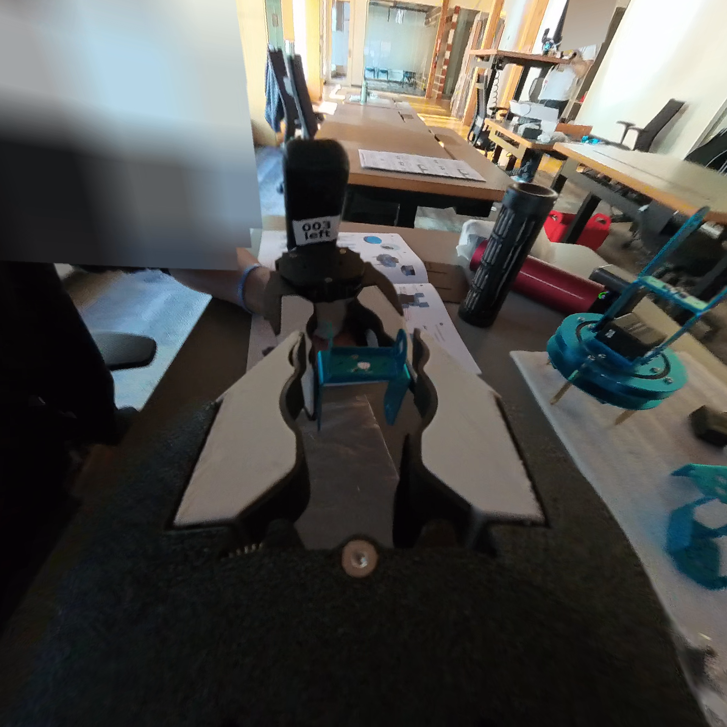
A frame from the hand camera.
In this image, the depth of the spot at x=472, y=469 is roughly 7.1 centimetres.
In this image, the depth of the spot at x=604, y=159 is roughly 160.7 centimetres.
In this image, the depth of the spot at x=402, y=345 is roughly 18.0 centimetres.
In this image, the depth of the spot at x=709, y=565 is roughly 24.6 centimetres.
